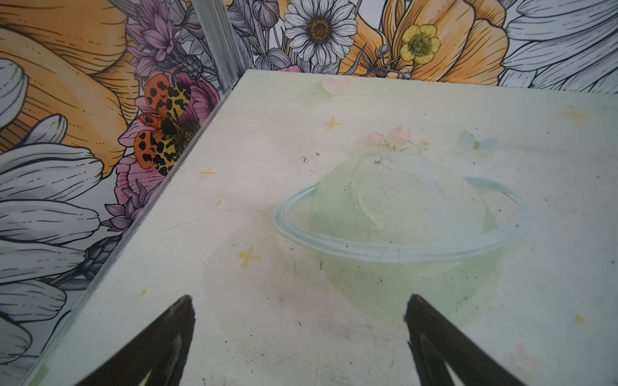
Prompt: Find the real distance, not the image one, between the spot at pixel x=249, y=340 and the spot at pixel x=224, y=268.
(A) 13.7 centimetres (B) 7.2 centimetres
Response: B

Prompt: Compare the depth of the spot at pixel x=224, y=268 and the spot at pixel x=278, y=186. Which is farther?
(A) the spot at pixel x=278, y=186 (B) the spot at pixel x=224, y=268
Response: A

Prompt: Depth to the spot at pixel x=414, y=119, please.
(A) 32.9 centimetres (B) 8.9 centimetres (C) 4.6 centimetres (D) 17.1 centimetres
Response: A

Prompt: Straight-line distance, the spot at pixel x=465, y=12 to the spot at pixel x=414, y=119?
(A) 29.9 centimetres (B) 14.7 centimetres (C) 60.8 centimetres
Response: B

